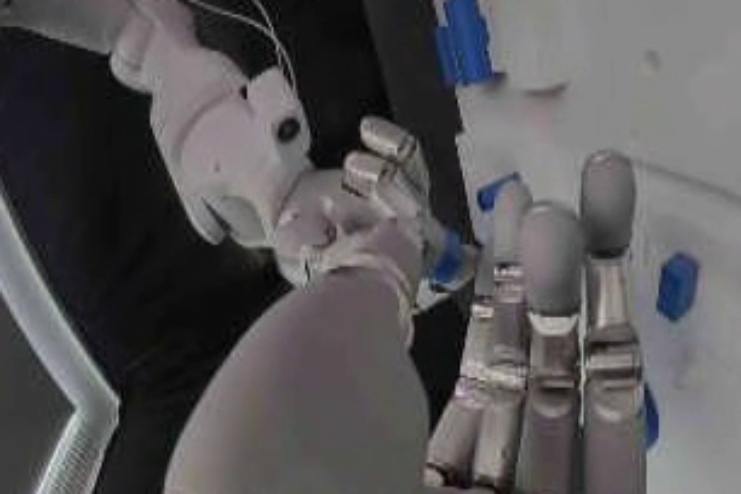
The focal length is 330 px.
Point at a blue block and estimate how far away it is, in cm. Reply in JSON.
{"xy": [681, 274], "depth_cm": 11.5}
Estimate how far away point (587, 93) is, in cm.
15.7
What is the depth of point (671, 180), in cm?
12.1
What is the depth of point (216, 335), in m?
1.598
